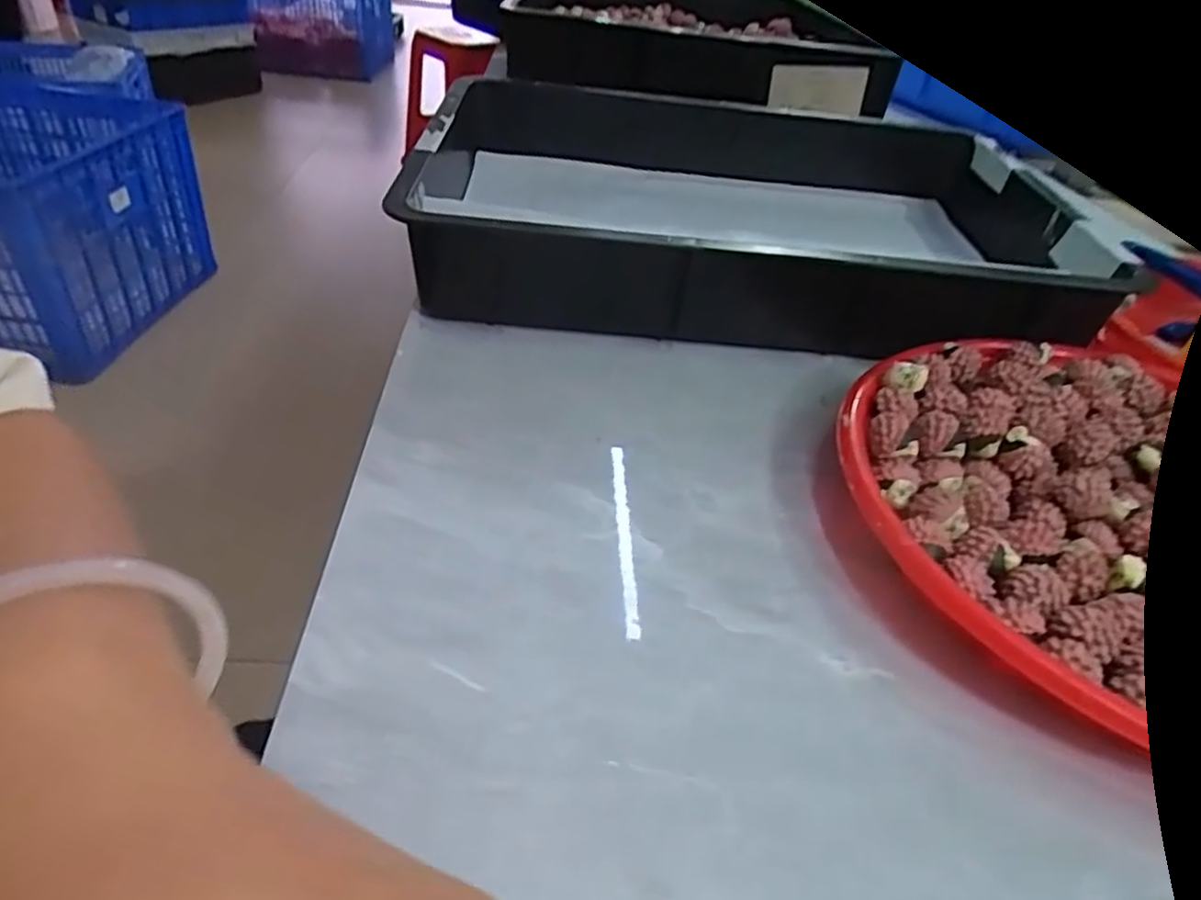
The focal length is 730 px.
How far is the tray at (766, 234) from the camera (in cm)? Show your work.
Edges: (383, 204), (1145, 272)
Actual size ≈ 50.0 cm
Size in the image = √((1145 − 383)² + (272 − 204)²) = 765 px
Distance = focal length × actual size ÷ size in the image = 730 × 50.0 ÷ 765 = 47.7 cm
